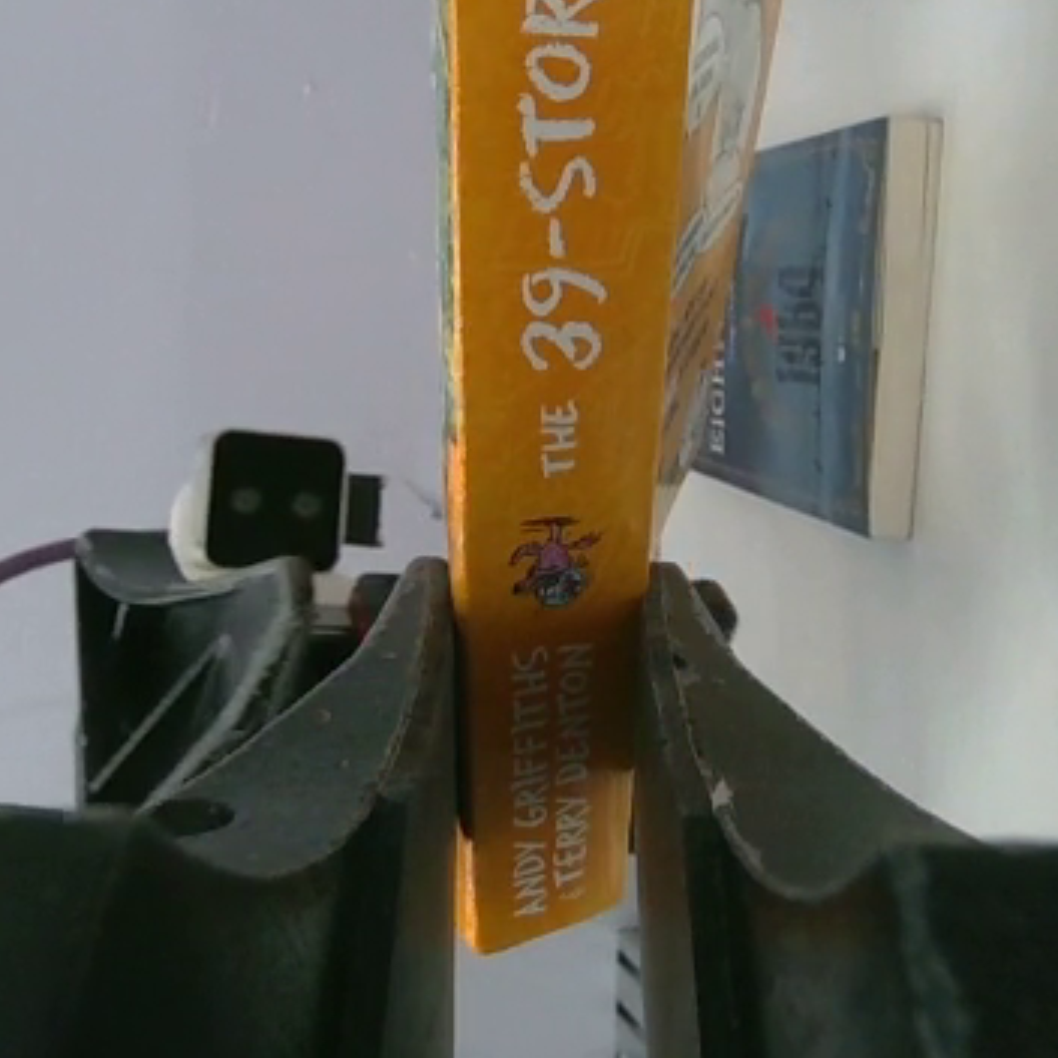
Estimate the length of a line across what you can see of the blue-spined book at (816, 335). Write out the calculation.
Physical size ≈ 14.2 cm
Endpoints: (802, 509), (834, 135)
Apparent size = sqrt((834 - 802)^2 + (509 - 135)^2) = 375 px
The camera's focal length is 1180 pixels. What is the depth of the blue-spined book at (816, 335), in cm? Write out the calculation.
Depth = focal length * physical size / apparent size = 1180 * 14.2 / 375 = 44.7 cm
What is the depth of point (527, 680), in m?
0.13
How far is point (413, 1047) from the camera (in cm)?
6.0
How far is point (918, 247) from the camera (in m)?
0.41
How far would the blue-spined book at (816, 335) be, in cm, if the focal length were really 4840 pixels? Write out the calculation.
Depth = focal length * physical size / apparent size = 4840 * 14.2 / 375 = 183.3 cm
